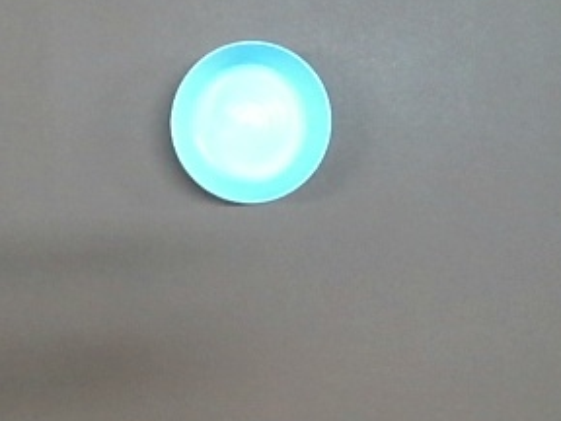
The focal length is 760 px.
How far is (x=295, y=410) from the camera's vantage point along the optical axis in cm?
63.3

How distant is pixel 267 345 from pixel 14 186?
0.809 ft

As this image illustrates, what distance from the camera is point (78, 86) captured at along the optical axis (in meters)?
0.595

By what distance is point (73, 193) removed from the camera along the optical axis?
602 mm

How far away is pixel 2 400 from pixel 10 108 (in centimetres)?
24.6

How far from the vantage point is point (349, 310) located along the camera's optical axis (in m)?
0.629

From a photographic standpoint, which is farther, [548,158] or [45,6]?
[548,158]

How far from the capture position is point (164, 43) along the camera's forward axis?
59.7 centimetres

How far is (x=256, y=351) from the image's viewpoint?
0.626 meters

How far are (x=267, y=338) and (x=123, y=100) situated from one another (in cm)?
22.7

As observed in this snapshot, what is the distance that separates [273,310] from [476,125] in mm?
218

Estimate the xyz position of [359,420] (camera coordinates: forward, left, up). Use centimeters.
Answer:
(63.8, -6.5, -17.7)

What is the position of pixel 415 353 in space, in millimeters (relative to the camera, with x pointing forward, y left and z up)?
(636, -111, -119)

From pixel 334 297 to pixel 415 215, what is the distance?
0.305ft

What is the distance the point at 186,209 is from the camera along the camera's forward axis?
611mm

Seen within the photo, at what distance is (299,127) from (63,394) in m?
0.296

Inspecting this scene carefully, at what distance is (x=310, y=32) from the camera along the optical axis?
0.605 m

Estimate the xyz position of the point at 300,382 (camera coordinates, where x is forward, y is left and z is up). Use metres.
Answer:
(0.631, -0.016, -0.145)

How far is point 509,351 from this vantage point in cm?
64.2
